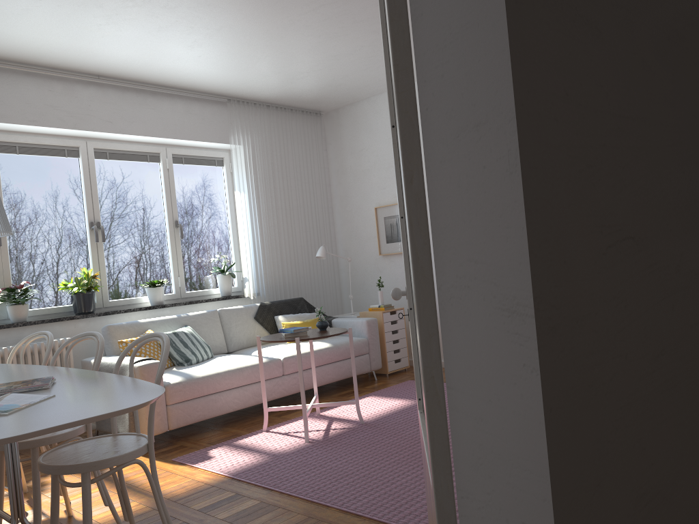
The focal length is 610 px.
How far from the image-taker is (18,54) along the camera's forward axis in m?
4.46

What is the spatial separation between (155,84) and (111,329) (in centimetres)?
224

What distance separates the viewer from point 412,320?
99 centimetres

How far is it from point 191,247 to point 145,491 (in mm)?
3057

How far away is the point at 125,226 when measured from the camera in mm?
5484

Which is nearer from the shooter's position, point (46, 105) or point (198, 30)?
point (198, 30)

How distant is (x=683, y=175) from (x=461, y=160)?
1.64ft

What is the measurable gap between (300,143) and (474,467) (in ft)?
20.7

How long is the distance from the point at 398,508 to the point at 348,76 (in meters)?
4.20

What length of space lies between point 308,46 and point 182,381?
9.14 feet

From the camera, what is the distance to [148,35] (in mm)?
4355

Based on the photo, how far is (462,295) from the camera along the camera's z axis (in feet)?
1.88

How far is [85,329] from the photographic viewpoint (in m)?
4.92

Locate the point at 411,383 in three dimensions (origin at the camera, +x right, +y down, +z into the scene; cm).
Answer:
(56, 100, 542)

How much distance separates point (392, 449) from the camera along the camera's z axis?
357 cm

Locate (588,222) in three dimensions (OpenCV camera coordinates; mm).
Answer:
(245, -51, 620)

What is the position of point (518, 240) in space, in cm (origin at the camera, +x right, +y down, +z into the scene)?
(15, -3, 53)

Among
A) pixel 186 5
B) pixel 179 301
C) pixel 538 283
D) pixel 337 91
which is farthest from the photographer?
pixel 337 91

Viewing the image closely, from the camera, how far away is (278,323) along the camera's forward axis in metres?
5.75

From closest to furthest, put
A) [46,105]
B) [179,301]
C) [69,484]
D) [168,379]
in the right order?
1. [69,484]
2. [168,379]
3. [46,105]
4. [179,301]

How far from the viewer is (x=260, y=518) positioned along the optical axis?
279 centimetres

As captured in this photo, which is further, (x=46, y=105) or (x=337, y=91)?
(x=337, y=91)

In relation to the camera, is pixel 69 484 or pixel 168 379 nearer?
pixel 69 484
